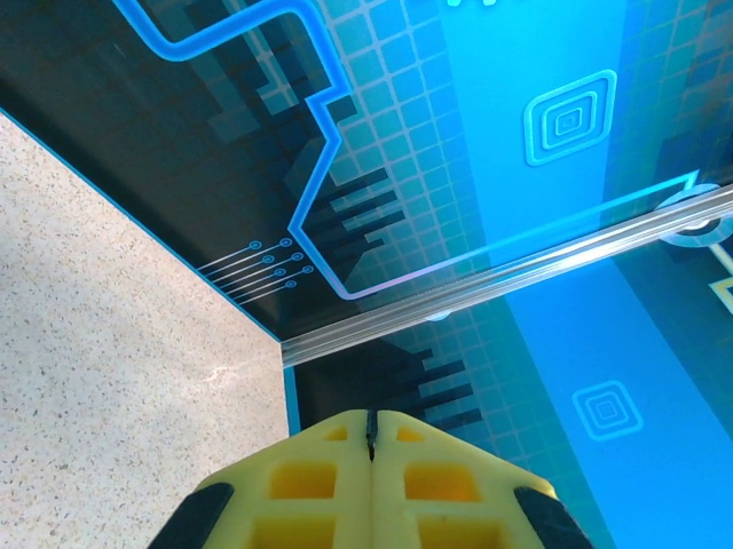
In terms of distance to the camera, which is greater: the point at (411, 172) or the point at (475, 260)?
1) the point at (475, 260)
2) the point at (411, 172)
1
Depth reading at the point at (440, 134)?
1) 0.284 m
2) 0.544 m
2
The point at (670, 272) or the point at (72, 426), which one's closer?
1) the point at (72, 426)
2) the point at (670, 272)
1
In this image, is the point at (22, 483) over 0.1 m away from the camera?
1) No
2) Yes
2
